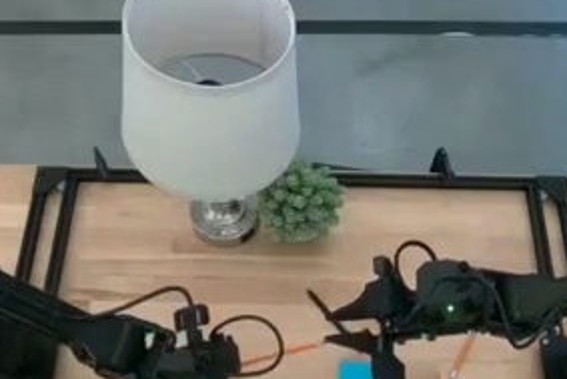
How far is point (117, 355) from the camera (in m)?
0.765
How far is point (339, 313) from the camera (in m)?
0.892
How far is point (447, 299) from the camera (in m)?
0.735
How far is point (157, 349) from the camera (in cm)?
79.7
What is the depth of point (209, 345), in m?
0.881
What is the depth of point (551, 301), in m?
0.757
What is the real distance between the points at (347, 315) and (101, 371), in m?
0.340
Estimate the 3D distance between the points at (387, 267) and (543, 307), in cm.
21.1
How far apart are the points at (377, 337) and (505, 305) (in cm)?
16.8
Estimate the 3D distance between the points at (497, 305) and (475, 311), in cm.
3.9
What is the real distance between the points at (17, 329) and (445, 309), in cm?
59.3
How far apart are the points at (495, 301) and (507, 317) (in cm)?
3.0
